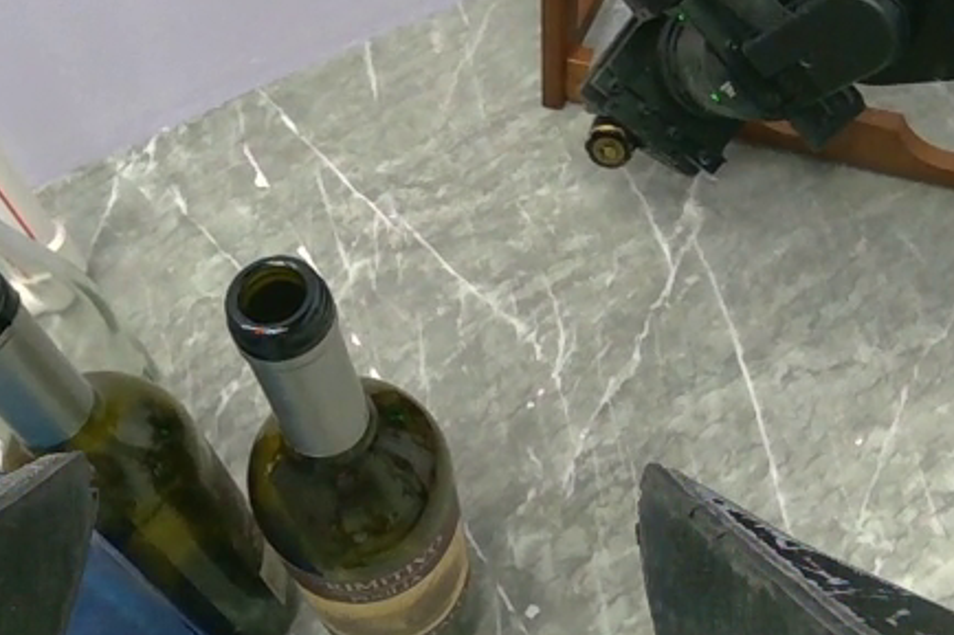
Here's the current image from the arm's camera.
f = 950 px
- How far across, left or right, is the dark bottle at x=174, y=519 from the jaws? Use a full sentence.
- The sideways correction needed to align the end effector with the dark bottle at x=174, y=519 is 8.2 cm left.
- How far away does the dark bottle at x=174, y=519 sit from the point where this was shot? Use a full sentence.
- From the viewpoint of this photo, the dark bottle at x=174, y=519 is 36.3 cm away.
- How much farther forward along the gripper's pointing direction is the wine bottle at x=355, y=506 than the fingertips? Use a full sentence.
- The along-axis distance from the fingertips to the wine bottle at x=355, y=506 works out to 8.8 cm.
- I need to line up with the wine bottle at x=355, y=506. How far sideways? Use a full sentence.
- For the fingers to line up with the wine bottle at x=355, y=506, the hand should shift 1.1 cm left.
